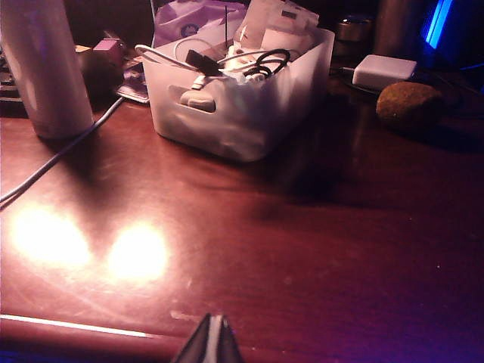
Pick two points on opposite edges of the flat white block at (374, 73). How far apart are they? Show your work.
Physical span: about 7.6 cm
Opposite edges: (354, 70), (409, 78)
Span in pixels = sqrt((409 - 354)^2 + (78 - 70)^2) = 56 px
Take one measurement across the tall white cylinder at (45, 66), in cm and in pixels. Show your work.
Physical span: about 6.6 cm
Opposite edges: (12, 75), (77, 58)
Span in pixels = sqrt((77 - 12)^2 + (75 - 58)^2) = 67 px
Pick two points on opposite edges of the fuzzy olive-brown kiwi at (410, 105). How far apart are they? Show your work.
Physical span: about 5.8 cm
Opposite edges: (410, 82), (410, 133)
Span in pixels = 133 - 82 = 51 px
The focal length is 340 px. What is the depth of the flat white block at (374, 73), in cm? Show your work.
Depth = focal length * physical span / span in pixels = 340 * 7.6 / 56 = 46.1 cm
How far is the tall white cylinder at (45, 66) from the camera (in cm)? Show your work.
Depth = focal length * physical span / span in pixels = 340 * 6.6 / 67 = 33.5 cm
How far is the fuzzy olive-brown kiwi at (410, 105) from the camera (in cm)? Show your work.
Depth = focal length * physical span / span in pixels = 340 * 5.8 / 51 = 38.7 cm
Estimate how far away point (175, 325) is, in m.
0.21
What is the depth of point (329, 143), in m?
0.39
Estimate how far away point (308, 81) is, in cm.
40.0
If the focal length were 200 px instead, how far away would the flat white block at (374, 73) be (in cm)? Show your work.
Depth = focal length * physical span / span in pixels = 200 * 7.6 / 56 = 27.1 cm
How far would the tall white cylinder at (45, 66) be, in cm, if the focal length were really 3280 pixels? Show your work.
Depth = focal length * physical span / span in pixels = 3280 * 6.6 / 67 = 323.1 cm
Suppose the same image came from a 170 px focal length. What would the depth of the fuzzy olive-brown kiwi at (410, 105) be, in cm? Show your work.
Depth = focal length * physical span / span in pixels = 170 * 5.8 / 51 = 19.3 cm
